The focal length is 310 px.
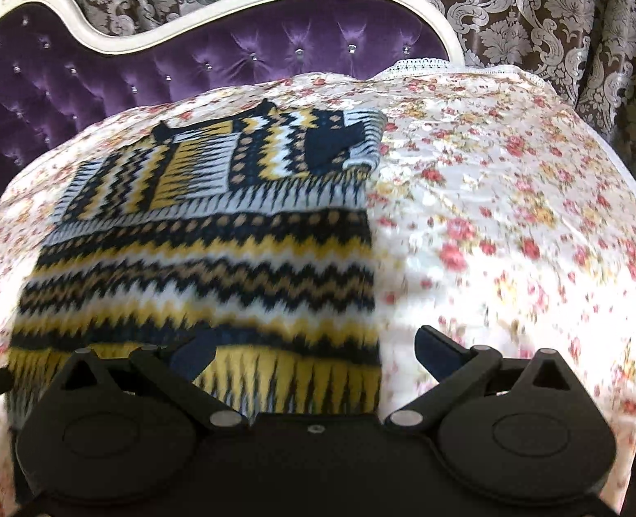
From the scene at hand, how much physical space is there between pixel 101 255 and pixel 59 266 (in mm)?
71

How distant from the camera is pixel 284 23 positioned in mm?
416

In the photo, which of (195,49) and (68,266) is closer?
(68,266)

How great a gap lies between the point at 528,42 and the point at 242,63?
576mm

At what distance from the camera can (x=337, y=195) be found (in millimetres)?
262

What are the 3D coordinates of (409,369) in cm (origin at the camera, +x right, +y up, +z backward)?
(5.9, -7.1, -18.2)

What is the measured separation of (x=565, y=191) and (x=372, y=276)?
263 mm

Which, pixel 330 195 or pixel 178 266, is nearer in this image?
pixel 178 266

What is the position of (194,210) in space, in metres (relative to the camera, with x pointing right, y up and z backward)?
(-0.119, 0.046, -0.276)

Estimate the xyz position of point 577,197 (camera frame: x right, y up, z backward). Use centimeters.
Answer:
(29.8, 7.0, -25.4)

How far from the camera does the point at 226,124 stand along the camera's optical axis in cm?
35.5

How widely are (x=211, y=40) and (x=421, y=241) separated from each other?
1.709ft

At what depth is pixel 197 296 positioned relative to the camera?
201 millimetres

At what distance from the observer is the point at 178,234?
258mm

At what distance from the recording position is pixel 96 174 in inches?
12.95

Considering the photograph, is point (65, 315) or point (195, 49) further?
point (195, 49)

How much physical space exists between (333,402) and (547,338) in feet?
0.565

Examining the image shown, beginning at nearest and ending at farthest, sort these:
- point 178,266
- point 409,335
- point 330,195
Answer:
1. point 409,335
2. point 178,266
3. point 330,195

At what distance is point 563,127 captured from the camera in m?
0.344

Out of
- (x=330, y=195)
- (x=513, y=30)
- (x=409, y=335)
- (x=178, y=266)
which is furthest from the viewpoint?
(x=513, y=30)

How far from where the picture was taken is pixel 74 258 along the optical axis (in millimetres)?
245

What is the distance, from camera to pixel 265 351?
173 millimetres

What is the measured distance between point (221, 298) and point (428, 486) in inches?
7.38
